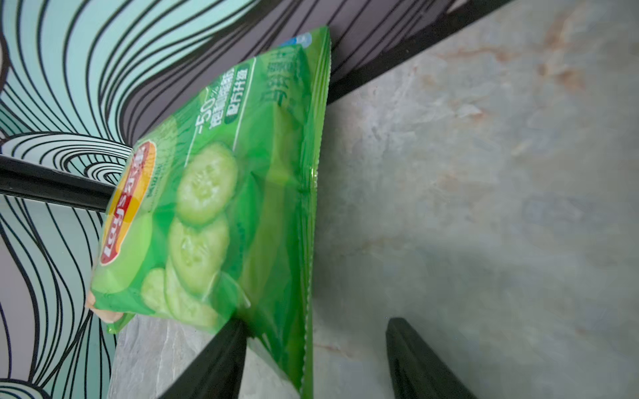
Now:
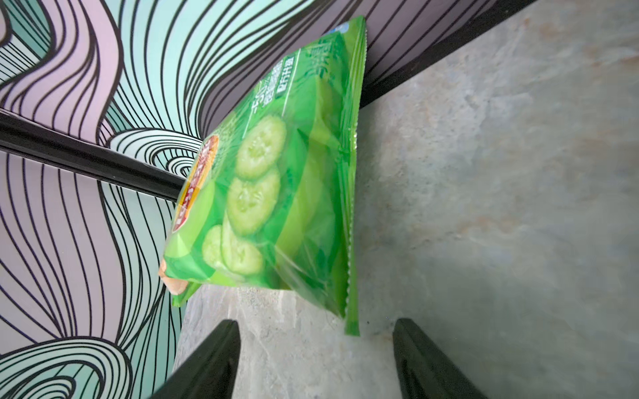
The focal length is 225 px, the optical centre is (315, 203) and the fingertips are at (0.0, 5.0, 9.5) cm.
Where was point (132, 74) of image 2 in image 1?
[25, 74]
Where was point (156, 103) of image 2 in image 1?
[62, 106]
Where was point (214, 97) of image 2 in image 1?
[137, 102]
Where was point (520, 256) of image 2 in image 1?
[404, 270]
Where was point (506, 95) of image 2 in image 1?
[400, 131]
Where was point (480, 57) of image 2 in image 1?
[384, 93]
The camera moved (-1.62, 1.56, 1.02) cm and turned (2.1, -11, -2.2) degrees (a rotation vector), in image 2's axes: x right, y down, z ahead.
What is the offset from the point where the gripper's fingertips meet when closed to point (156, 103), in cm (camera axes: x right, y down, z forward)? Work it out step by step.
In image 1: (62, 106)
Lens distortion: small, but non-square pixels can throw off triangulation
Depth ≈ 23.6 cm
Right of the camera ≈ -16.7 cm
Down from the camera ≈ -9.8 cm
From the fingertips = (right, down, depth) - fingertips = (-16.7, -9.8, 23.6) - (0.0, 5.0, 9.5) = (-16.7, -14.8, 14.1) cm
Between the fingers? no
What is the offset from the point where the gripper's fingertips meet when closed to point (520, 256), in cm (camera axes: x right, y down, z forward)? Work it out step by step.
In image 1: (404, 270)
Lens distortion: small
Corrected for the turn = (404, 270) rotated by (-2.1, 11, 2.2) degrees = (457, 291)
Shift in x = 457 - 520 = -63 px
Pixels from centre = 457 - 315 = 142 px
Depth = (focal length · move right - pixels from centre · move ahead) / shift = (225 · (-1.62) - 142 · 1.02) / (-63) = (-364.5 - 144.84) / (-63) = -509.34 / (-63) = 8.1 cm
Right of the camera = (x - centre x) · depth / focal length = (520 - 315) · 8.1 / 225 = 7.4 cm
Down from the camera = (y - centre y) · depth / focal length = (256 - 203) · 8.1 / 225 = 1.9 cm
From the fingertips = (right, down, depth) - fingertips = (7.4, 1.9, 8.1) - (0.0, 5.0, 9.5) = (7.4, -3.1, -1.4) cm
Between the fingers? no
